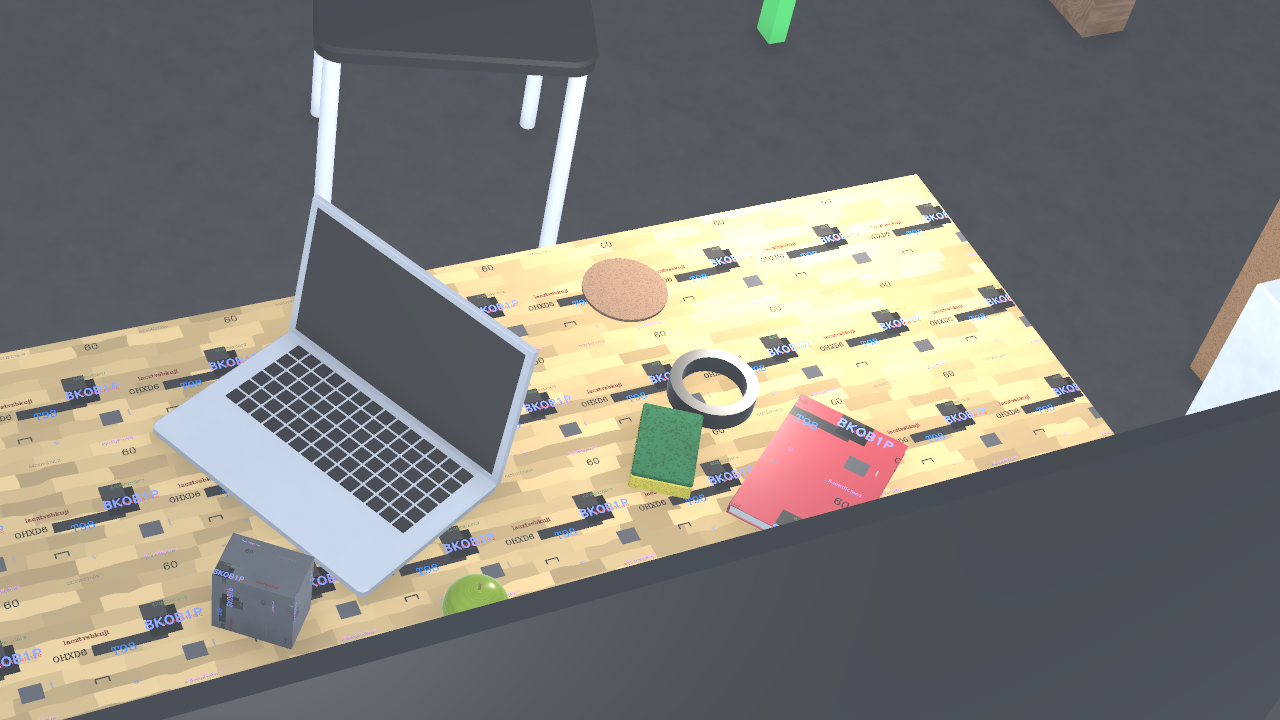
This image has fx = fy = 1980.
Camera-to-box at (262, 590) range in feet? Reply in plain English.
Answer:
The depth is 6.2 feet.
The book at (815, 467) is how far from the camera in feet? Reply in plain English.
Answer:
The book at (815, 467) sits about 7.3 feet away.
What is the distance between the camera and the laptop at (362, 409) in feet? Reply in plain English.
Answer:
It's 7.1 feet away.
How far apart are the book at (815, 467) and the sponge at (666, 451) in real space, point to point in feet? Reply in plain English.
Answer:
Straight line: 0.6 feet.
